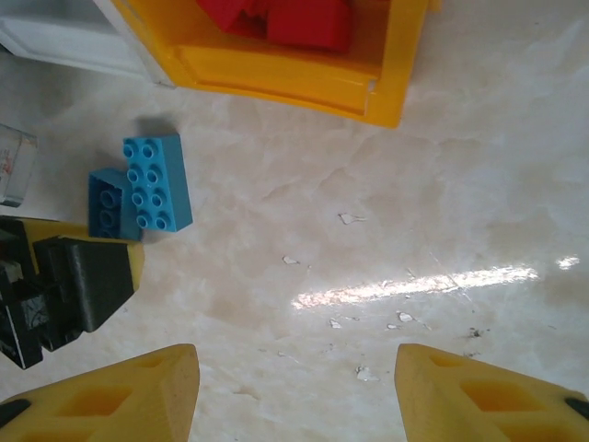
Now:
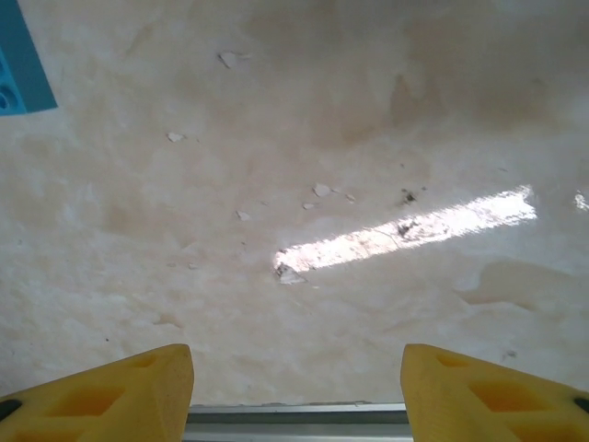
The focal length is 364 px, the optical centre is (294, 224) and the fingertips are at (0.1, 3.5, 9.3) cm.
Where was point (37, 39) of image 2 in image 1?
[190, 176]
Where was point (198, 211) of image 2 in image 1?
[296, 314]
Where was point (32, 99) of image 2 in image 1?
[180, 220]
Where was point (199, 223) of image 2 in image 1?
[295, 323]
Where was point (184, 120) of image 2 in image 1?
[300, 250]
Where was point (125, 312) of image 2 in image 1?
[209, 380]
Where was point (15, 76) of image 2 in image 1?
[173, 204]
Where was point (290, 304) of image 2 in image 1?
[362, 395]
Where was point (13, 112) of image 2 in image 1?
[166, 230]
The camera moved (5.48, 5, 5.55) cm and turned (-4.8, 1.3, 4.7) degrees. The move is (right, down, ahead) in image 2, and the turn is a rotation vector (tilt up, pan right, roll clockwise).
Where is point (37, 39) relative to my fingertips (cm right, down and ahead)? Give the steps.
Match in image 1: (190, 176)
Lens distortion: small
Corrected for the turn = (190, 176) rotated by (4.8, -1.3, -4.7) degrees = (175, 153)
Parallax in x = 175 − 37 = 138 px
Pixels from centre = 175 − 294 = -119 px
Depth = (focal length × move right − pixels from centre × move ahead) / parallax = (364 × 5.48 − (-119) × 5.55) / 138 = (1994.72 − (-660.45)) / 138 = 2655.17 / 138 = 19.2 cm
Right of the camera ≈ -13.8 cm
Down from the camera ≈ -9.9 cm
Offset = (right, down, depth) − fingertips = (-13.8, -9.9, 19.2) − (0.1, 3.5, 9.3) = (-13.9, -13.4, 9.9) cm
Between the fingers? no
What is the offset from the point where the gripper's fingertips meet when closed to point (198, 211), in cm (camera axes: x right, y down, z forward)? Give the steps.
Match in image 1: (296, 314)
Lens distortion: small
Corrected for the turn = (296, 314) rotated by (4.8, -1.3, -4.7) degrees = (294, 282)
Parallax in x = 294 − 198 = 96 px
Pixels from centre = 294 − 294 = 0 px
Depth = (focal length × move right − pixels from centre × move ahead) / parallax = (364 × 5.48 − 0 × 5.55) / 96 = (1994.72 − 0) / 96 = 1994.72 / 96 = 20.8 cm
Right of the camera = (x − centre x) × depth / focal length = (198 − 294) × 20.8 / 364 = -5.5 cm
Down from the camera = (y − centre y) × depth / focal length = (211 − 224) × 20.8 / 364 = -0.7 cm
Offset = (right, down, depth) − fingertips = (-5.5, -0.7, 20.8) − (0.1, 3.5, 9.3) = (-5.6, -4.2, 11.5) cm
Between the fingers? no
